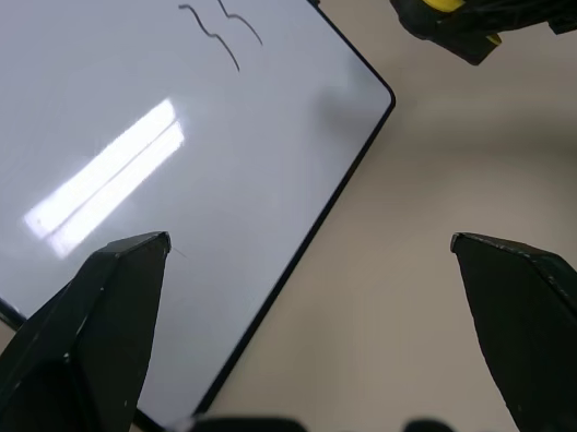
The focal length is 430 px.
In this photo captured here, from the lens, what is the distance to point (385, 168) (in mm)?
301

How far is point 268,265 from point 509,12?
0.607ft

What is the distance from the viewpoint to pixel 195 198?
229 millimetres

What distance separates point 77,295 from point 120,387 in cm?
1.8

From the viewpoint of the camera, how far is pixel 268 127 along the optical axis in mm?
273

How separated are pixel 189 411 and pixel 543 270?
0.17 meters

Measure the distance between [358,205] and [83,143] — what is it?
0.535 ft

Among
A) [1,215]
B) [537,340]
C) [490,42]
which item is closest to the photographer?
[537,340]

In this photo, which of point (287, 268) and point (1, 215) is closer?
point (1, 215)

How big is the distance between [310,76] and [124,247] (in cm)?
24.9

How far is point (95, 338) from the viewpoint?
0.06m

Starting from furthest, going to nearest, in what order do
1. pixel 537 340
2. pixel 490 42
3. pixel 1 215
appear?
pixel 490 42
pixel 1 215
pixel 537 340

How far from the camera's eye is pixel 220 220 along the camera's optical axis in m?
0.23

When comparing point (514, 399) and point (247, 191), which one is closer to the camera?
point (514, 399)

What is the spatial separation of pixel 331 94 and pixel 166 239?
23.7cm

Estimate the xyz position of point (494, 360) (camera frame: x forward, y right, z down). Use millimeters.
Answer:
(87, 41, 29)

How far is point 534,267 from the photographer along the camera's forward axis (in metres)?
0.07

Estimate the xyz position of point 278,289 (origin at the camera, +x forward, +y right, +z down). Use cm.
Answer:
(23.6, -0.6, 4.0)

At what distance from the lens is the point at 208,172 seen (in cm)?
23.8

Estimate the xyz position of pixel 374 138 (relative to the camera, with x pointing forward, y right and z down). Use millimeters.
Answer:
(323, 64, -58)

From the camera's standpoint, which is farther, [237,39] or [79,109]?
[237,39]

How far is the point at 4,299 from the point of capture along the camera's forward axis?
0.17 m

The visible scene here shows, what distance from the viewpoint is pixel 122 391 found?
7.2 cm
